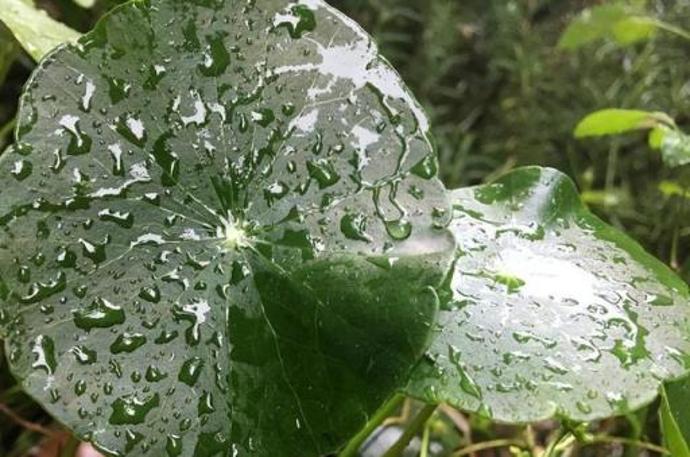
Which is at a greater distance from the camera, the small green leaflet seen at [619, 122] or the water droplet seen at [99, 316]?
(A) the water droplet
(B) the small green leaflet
B
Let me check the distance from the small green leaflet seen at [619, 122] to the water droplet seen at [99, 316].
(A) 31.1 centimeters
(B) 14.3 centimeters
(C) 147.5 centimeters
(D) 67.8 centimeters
B
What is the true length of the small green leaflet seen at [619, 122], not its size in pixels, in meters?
0.023 meters.
